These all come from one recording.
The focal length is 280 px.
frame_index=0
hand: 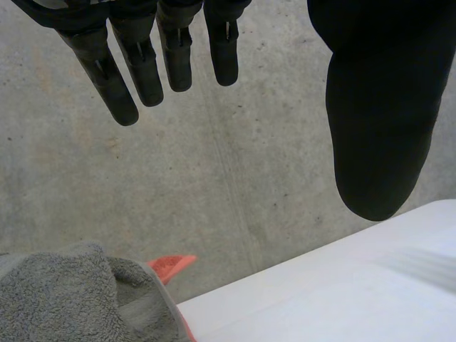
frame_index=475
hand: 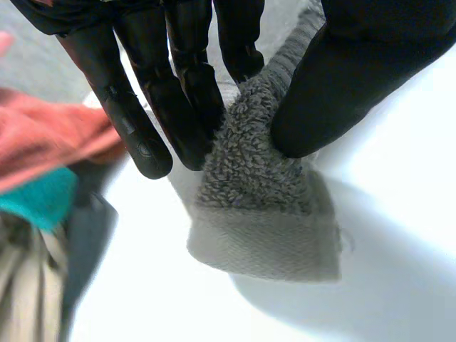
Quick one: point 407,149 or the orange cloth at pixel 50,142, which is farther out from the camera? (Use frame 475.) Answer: The orange cloth at pixel 50,142.
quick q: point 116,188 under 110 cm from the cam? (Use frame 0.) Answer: Yes.
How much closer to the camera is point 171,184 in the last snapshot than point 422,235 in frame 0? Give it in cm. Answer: 38.8 cm.
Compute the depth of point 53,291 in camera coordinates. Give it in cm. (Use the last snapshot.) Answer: About 23.6 cm.
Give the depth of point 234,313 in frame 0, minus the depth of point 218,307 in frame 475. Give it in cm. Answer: 37.7 cm.
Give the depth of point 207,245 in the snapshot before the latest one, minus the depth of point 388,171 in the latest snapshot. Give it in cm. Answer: 53.1 cm.
